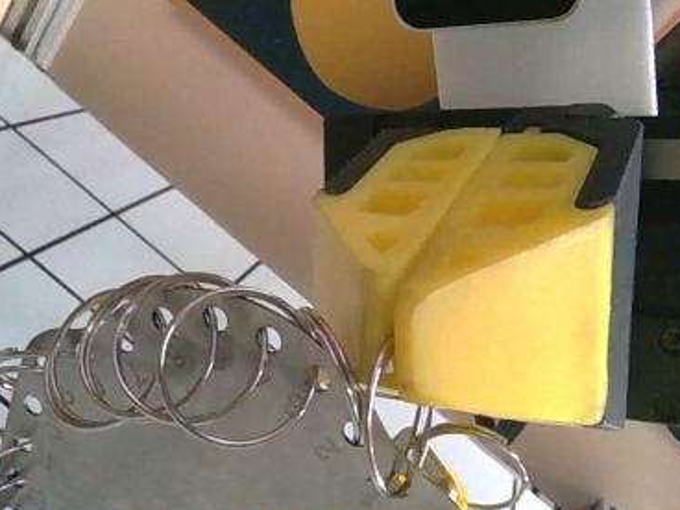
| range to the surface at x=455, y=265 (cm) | 9.9 |
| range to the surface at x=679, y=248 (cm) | 15.4 |
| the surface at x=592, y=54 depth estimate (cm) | 16.0 |
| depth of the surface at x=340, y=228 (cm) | 11.4 |
